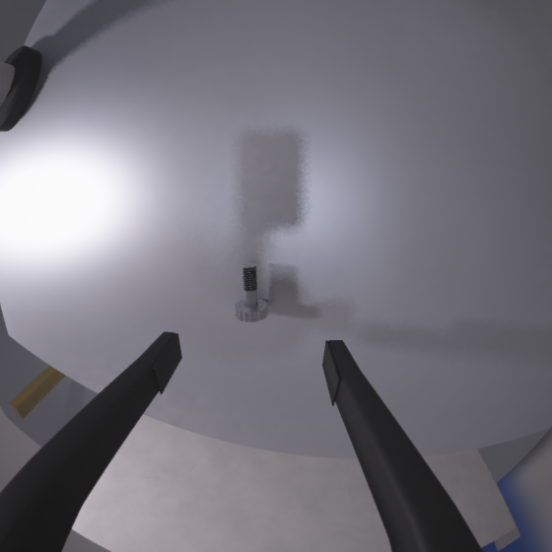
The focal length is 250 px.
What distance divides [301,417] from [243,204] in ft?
0.541

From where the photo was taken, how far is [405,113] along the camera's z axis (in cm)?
11.0

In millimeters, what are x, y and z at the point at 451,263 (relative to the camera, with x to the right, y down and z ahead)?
(114, -8, 135)

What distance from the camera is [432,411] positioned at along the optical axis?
0.578 ft

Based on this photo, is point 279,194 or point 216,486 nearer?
point 279,194

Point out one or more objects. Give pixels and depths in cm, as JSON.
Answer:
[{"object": "bolt", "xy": [251, 304], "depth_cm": 13.6}]

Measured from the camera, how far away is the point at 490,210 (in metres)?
0.121

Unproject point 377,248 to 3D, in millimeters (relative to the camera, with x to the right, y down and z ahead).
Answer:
(58, -16, 136)

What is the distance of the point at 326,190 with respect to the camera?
128mm

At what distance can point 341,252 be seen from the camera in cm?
13.8

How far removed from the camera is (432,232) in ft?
0.427

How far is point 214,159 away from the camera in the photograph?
0.125 m

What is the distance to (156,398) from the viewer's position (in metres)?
0.186

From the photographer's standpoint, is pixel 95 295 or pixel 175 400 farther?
pixel 175 400

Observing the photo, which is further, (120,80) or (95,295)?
(95,295)

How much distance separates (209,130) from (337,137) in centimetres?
7.0

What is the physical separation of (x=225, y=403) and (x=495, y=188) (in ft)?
0.838

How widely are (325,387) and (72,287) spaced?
0.215m
